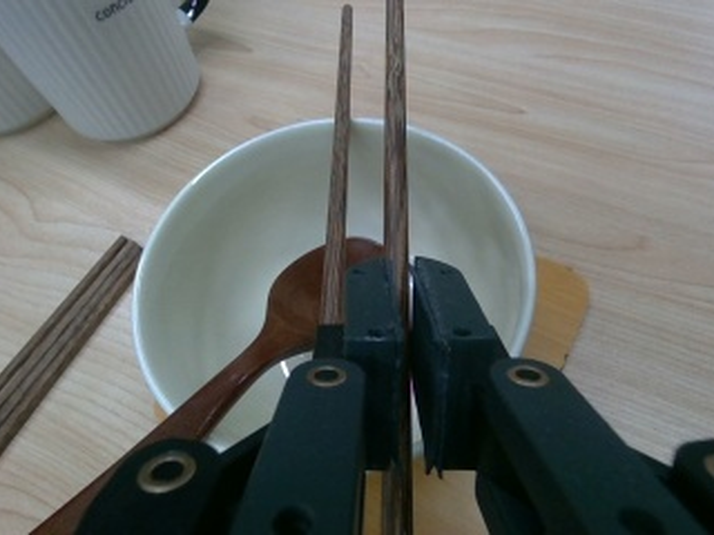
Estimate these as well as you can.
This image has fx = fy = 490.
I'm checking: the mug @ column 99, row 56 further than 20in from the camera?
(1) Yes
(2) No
2

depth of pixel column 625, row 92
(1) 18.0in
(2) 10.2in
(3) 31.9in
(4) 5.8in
2

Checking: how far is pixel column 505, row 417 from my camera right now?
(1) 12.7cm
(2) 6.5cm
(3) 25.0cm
2

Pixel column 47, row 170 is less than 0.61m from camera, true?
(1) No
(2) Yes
2

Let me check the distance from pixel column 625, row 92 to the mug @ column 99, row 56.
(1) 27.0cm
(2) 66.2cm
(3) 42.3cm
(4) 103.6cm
1

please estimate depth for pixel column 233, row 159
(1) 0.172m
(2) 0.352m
1

